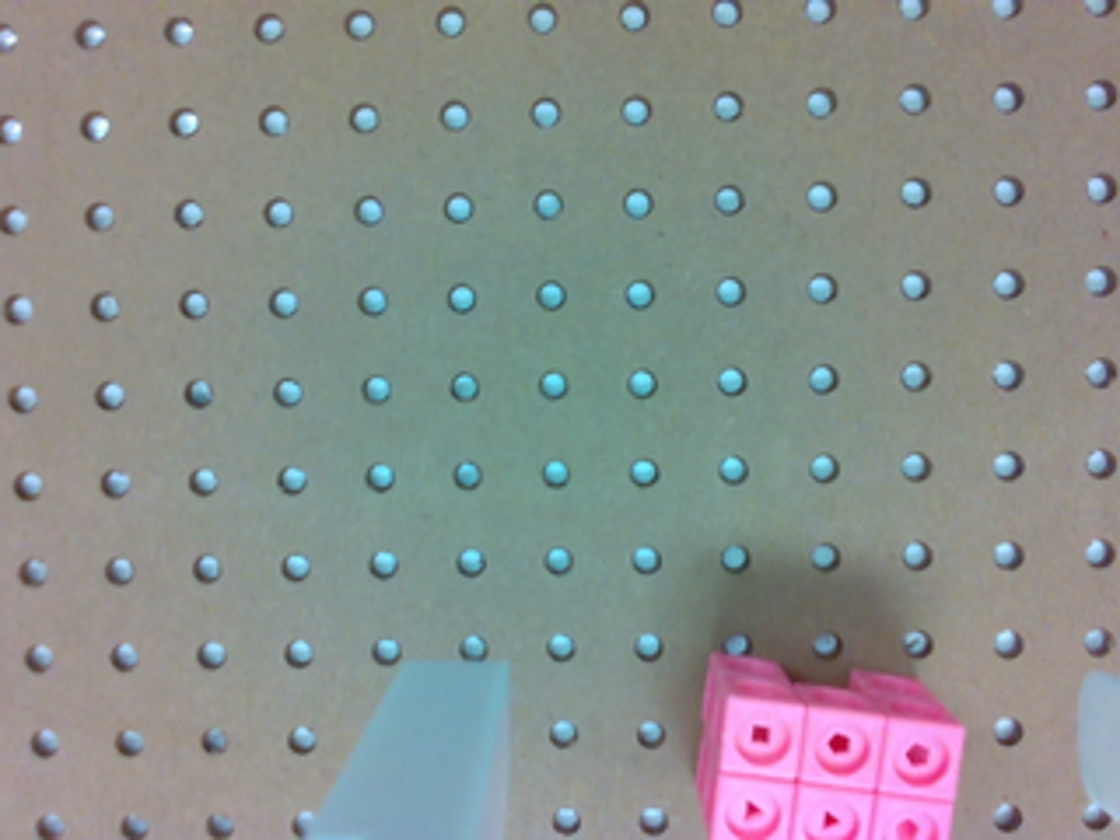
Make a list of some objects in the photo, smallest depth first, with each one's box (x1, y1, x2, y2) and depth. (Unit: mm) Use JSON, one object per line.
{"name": "pink plastic block", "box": [850, 672, 966, 802], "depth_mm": 262}
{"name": "pink plastic block", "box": [794, 682, 886, 791], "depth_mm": 262}
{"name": "pink plastic block", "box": [718, 679, 805, 780], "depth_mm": 264}

